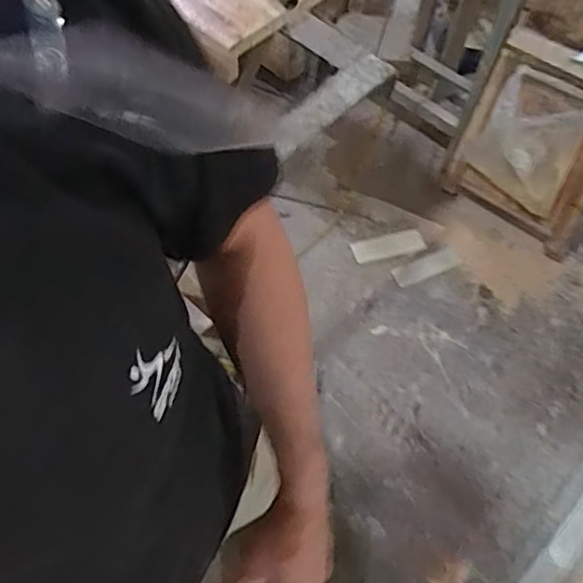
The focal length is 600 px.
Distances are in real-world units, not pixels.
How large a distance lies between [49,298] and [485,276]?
5.133ft

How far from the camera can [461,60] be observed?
2302 millimetres

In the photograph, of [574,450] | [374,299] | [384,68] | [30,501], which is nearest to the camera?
[30,501]

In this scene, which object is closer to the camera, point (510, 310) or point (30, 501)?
point (30, 501)

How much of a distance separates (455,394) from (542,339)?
0.30m

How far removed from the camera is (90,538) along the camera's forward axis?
0.34m

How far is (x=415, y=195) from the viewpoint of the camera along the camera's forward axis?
1875 mm

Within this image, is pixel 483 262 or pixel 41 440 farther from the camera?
pixel 483 262

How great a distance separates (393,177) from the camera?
1912 millimetres

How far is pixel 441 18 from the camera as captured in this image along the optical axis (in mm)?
2394

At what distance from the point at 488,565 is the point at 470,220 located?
3.252 ft

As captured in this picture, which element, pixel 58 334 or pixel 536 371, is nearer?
pixel 58 334

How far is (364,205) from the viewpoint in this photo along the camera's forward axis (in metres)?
1.87

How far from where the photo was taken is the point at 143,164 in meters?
0.24

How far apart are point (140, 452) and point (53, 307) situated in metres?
0.10

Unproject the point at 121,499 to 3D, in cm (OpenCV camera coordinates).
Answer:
(-9.8, 12.0, 34.6)

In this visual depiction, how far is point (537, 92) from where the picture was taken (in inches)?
56.37

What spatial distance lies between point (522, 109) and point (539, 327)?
589 mm

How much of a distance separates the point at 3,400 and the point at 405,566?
119.7 centimetres

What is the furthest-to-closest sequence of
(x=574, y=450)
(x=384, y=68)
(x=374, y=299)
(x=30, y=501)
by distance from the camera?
(x=374, y=299) > (x=574, y=450) > (x=384, y=68) > (x=30, y=501)

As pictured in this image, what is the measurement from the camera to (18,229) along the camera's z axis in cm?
33.0

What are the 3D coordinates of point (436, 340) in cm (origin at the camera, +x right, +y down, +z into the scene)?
(39.4, 13.2, 162.4)

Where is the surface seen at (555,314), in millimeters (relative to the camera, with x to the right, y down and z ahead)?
(741, 65, 1684)
